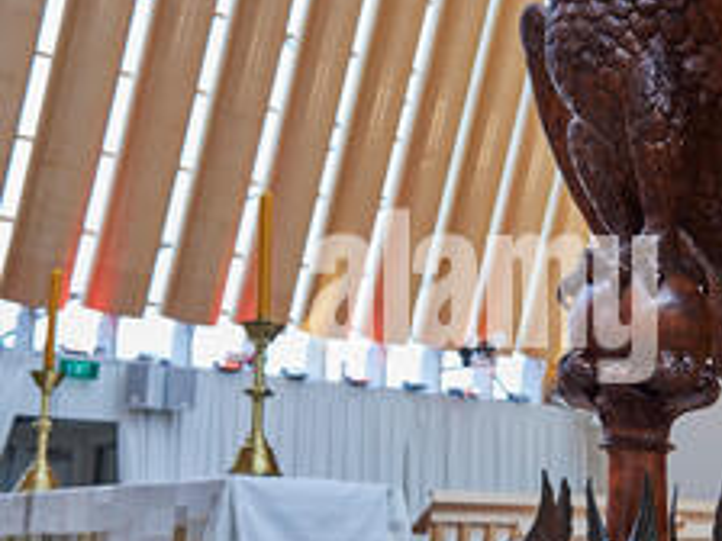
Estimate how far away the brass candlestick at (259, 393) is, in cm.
219.1
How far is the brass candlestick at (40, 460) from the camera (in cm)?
279.3
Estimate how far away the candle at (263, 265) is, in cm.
218.0
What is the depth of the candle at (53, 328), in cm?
277.2
